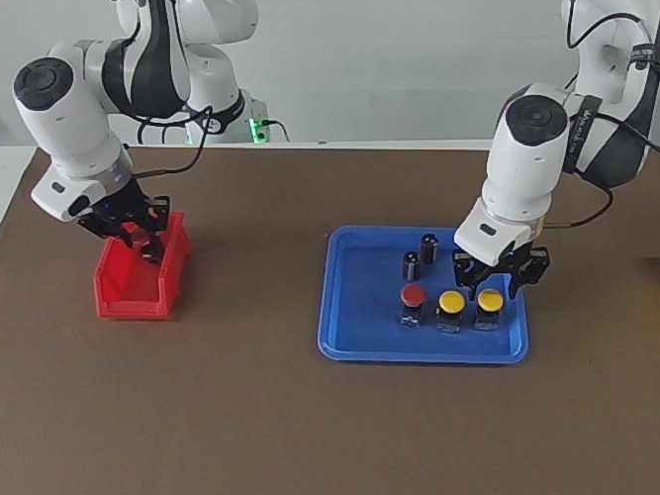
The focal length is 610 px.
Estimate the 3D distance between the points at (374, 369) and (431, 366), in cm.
9.1
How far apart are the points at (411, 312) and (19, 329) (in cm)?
63.8
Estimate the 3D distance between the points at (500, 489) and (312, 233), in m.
0.547
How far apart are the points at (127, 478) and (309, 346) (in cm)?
31.6
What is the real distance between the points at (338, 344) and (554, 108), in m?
0.497
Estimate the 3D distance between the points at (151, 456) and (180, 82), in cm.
52.4
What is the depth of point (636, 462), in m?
0.879
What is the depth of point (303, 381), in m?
0.944
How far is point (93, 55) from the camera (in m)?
0.770
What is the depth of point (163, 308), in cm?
97.5
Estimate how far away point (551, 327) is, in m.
1.012
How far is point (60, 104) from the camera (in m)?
0.706
